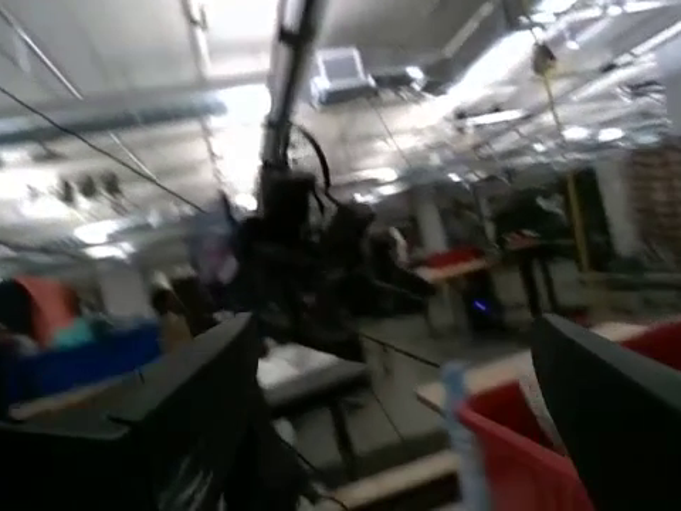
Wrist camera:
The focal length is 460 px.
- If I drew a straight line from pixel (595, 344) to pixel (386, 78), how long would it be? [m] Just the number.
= 3.11
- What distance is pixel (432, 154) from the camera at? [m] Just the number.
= 4.16
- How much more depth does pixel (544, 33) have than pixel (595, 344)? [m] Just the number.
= 2.79
